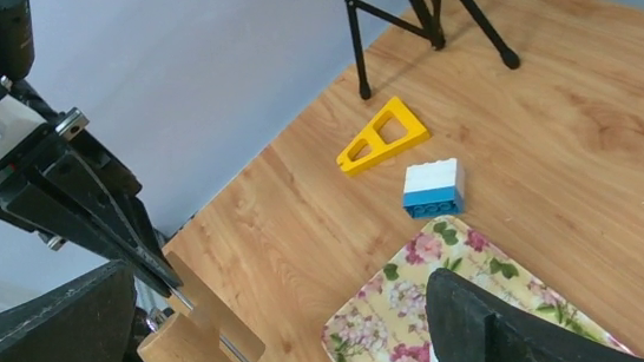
[request] So if the white-and-blue block at x=431, y=186 were to go to where the yellow triangle at x=382, y=135 is, what's that move in the camera's left/right, up/down and forward/back?
[1] left 3.5 centimetres / down 8.1 centimetres / forward 13.2 centimetres
[2] right 3.5 centimetres / down 8.1 centimetres / forward 13.2 centimetres
[3] right 3.5 centimetres / up 8.1 centimetres / forward 13.2 centimetres
[4] left 3.5 centimetres / up 8.1 centimetres / forward 13.2 centimetres
[reply] [4]
[request] Is the white-and-blue block at x=431, y=186 too wide to go between the gripper's fingers at their full opening of 10 centimetres?
[1] Yes
[2] No
[reply] [2]
